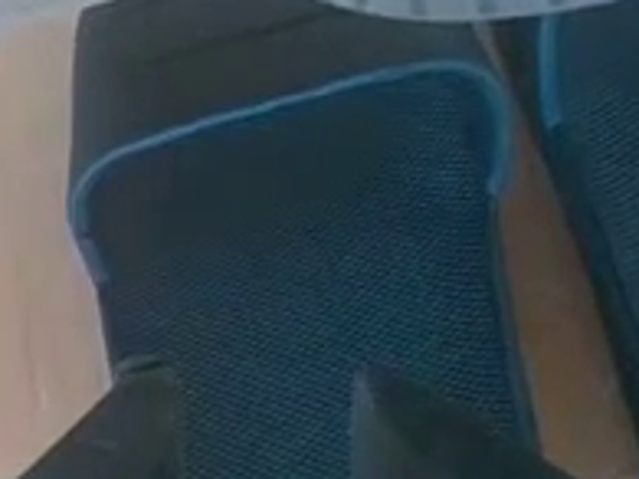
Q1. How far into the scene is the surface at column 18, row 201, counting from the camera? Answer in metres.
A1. Approx. 0.281 m.

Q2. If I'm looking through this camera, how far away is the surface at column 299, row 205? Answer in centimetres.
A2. Approx. 23.7 cm.

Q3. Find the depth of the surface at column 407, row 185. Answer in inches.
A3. Approx. 9.3 in.

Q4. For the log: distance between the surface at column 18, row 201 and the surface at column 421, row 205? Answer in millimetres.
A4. Approx. 113 mm.

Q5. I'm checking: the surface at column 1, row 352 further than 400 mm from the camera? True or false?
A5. False.

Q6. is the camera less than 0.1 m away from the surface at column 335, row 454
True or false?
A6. False.

